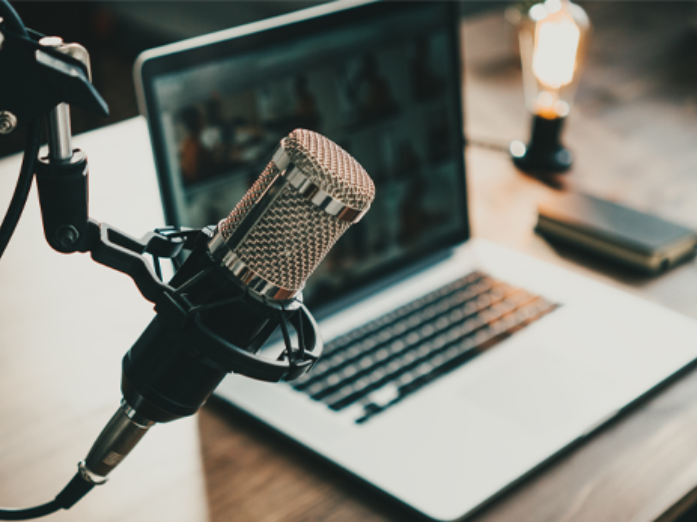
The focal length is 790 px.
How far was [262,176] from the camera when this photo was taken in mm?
374

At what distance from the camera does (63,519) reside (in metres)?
0.60

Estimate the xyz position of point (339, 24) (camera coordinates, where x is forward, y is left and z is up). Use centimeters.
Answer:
(85, 1, 25)

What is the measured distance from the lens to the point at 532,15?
4.05 feet

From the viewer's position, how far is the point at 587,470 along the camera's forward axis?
677 mm

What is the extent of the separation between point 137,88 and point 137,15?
11.0ft

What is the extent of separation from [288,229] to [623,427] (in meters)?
0.48

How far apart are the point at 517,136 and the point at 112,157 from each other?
2.15ft

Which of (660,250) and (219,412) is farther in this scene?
(660,250)

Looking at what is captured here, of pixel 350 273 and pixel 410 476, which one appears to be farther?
pixel 350 273

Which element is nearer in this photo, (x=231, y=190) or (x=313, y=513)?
(x=313, y=513)

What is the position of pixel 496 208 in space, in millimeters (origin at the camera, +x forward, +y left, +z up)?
(1111, -204, 73)

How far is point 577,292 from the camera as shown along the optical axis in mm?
905

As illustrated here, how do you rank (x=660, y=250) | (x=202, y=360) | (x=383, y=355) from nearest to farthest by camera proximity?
(x=202, y=360)
(x=383, y=355)
(x=660, y=250)

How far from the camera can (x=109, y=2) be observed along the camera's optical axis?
398 centimetres

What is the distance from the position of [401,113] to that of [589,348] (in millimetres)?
334

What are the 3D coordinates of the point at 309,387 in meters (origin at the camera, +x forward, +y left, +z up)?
(0.73, 0.04, -0.12)

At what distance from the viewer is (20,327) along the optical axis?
84cm

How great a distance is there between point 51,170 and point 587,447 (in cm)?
53

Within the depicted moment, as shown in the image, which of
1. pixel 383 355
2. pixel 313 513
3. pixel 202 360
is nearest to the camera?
pixel 202 360

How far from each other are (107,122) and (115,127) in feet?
4.58

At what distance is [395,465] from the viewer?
25.5 inches

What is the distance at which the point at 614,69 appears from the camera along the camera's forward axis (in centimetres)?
158
